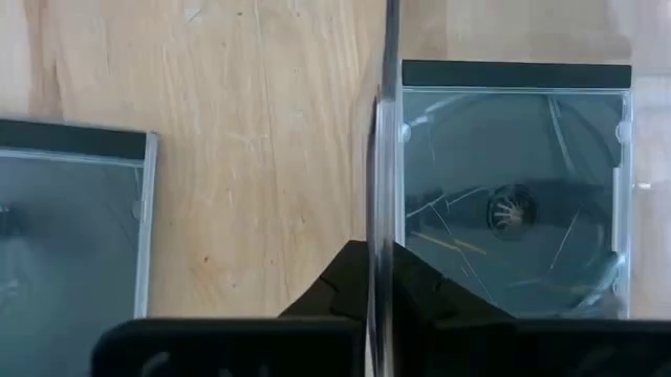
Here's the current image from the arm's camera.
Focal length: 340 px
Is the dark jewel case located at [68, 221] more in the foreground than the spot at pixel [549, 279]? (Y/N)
Y.

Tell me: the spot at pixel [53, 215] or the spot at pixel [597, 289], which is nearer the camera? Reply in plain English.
Should be the spot at pixel [53, 215].

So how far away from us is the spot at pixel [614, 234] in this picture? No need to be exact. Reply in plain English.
195 mm.

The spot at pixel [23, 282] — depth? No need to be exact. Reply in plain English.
147 mm or so.

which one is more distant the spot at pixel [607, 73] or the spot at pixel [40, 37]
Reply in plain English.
the spot at pixel [607, 73]

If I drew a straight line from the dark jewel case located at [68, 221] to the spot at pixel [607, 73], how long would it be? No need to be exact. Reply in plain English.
The distance is about 285 mm.

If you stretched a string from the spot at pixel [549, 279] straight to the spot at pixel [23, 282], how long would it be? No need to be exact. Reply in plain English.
It comes to 257 mm.

